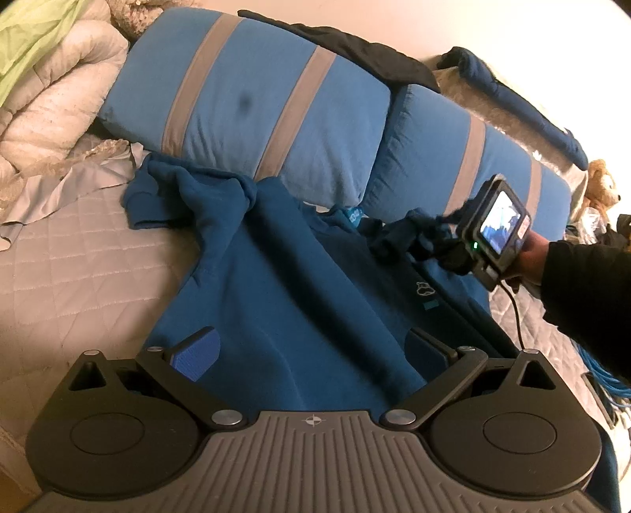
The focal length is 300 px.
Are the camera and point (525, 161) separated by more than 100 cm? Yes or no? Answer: No
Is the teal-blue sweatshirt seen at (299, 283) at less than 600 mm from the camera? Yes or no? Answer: Yes
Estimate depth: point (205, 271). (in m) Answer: Approx. 0.245 m
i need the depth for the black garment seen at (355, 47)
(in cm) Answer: Approx. 51.1 cm
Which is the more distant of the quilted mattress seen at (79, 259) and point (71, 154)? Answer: Point (71, 154)
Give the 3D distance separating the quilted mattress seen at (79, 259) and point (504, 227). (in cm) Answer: Approx. 44.1 cm
